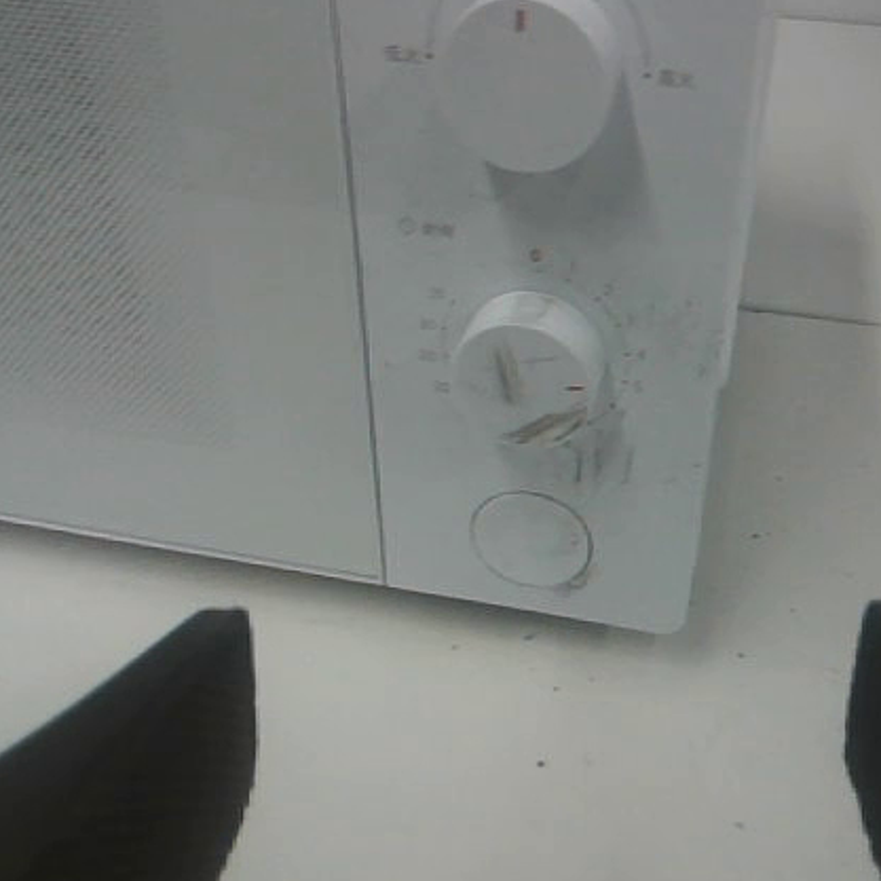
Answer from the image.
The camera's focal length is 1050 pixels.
[request] is the round white push button over 3 inches wide
[reply] Nope
[request] If I'm looking through this camera, how far away is the round white push button? Reply in plain English.
[reply] Its depth is about 12.0 inches.
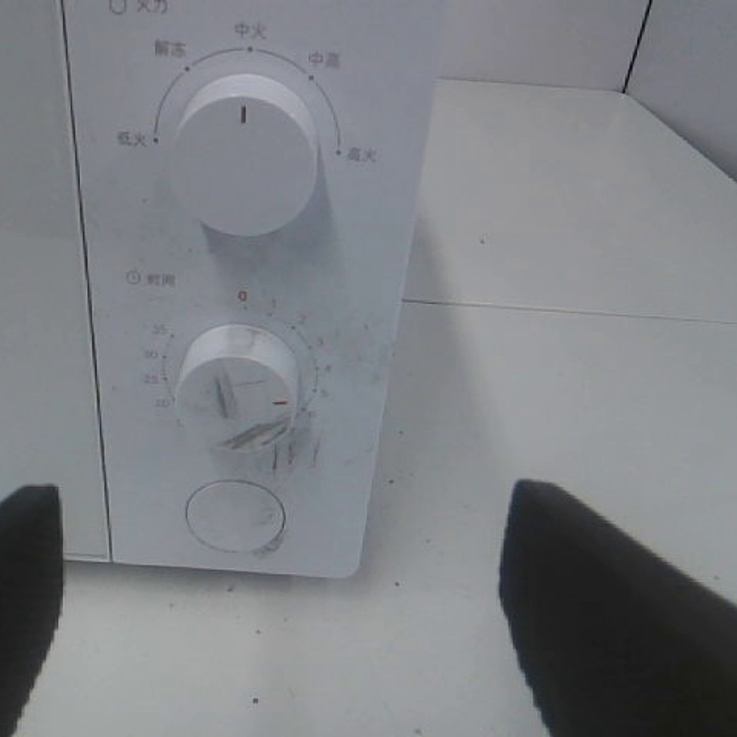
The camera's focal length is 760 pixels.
[request] is the round door button over 3.4 inches wide
[reply] Nope
[request] If I'm looking through this camera, how far away is the round door button? Reply in plain English.
[reply] Its depth is about 10.9 inches.
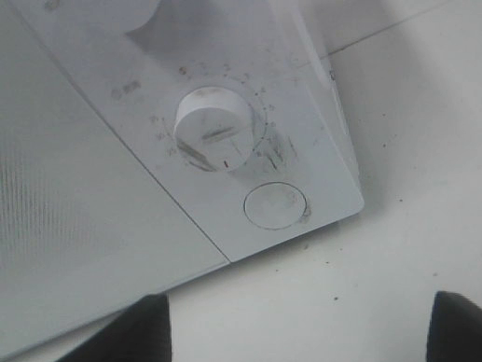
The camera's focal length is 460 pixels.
[request] is the round button over 2.9 inches wide
[reply] Nope
[request] If I'm looking through this camera, how far away is the round button? Reply in plain English.
[reply] Its depth is about 10.5 inches.
